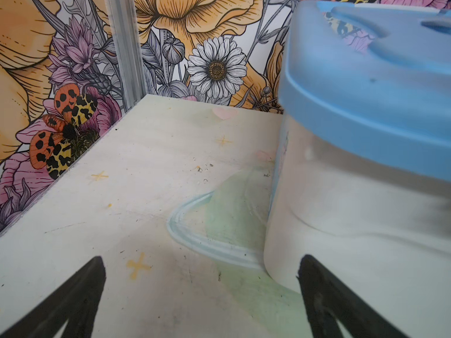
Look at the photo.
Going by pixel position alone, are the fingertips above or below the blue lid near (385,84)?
Below

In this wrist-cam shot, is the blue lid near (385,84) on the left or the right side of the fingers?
Right

